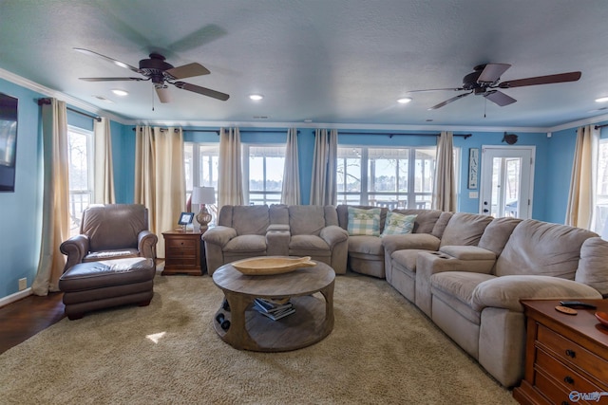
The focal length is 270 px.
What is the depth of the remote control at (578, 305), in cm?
156.0
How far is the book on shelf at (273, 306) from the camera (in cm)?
255.3
